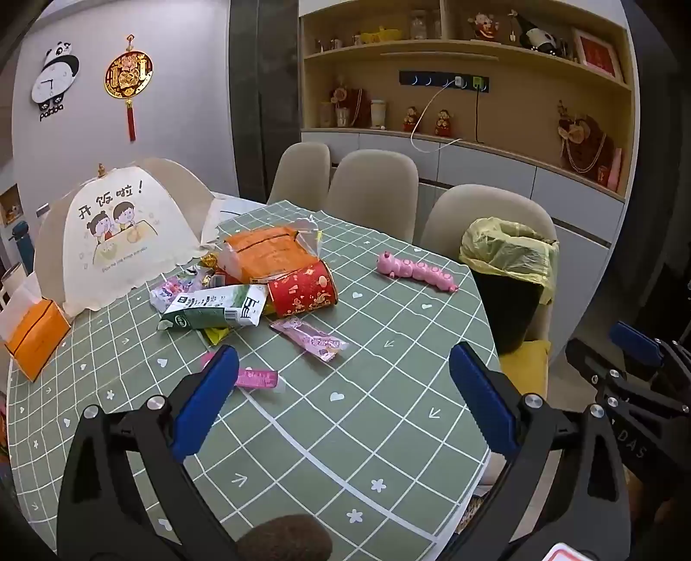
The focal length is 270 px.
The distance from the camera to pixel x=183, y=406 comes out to 6.5 cm.
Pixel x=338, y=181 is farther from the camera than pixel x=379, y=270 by 68.0 cm.
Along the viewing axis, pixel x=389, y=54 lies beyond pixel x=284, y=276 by 62.0 cm.
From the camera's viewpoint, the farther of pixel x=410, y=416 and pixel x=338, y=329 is pixel x=338, y=329.
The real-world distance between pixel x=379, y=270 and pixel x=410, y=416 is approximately 25.9 cm.
